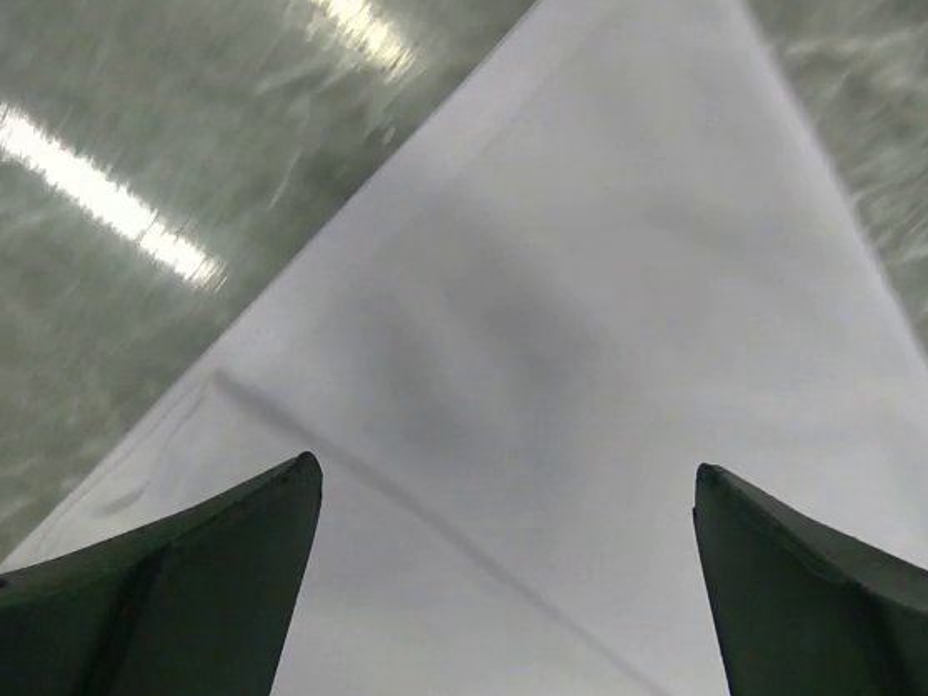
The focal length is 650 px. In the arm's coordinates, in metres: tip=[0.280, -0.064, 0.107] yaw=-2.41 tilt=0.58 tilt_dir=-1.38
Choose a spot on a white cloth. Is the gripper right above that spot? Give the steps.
White cloth: pixel (605, 285)
Going straight down, the gripper lands at: (429, 348)
Offset right in the picture ≈ 0.067 m
Offset up in the picture ≈ 0.019 m
Picture right, in the arm's axes = (cos(yaw), sin(yaw)) = (cos(-2.41), sin(-2.41)) = (-0.744, -0.668)
Picture up, in the arm's axes = (-sin(yaw), cos(yaw)) = (0.668, -0.744)
Move = offset right · picture right + offset up · picture up = 0.067 · (-0.744, -0.668) + 0.019 · (0.668, -0.744) = (-0.037, -0.059) m
Target = tip + move = (0.280, -0.064) + (-0.037, -0.059) = (0.243, -0.123) m
Distance to move = √((-0.037)² + (-0.059)²) = 0.070 m
Lined up (within 0.02 m)? 0.070 ≥ 0.02, so no
